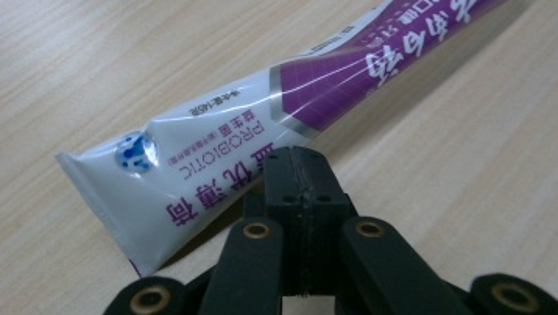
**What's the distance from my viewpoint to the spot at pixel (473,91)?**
13.0 centimeters.

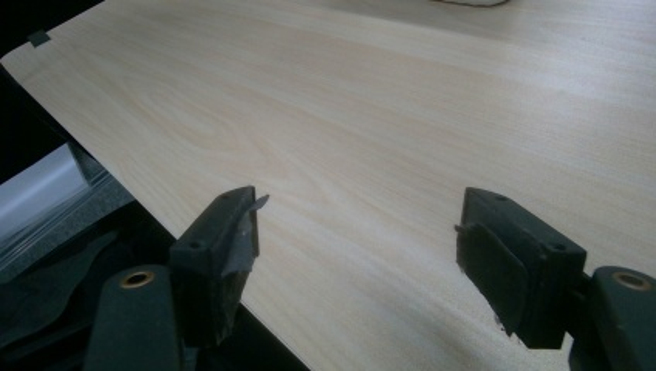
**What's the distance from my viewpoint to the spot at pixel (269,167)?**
19.7 centimeters.

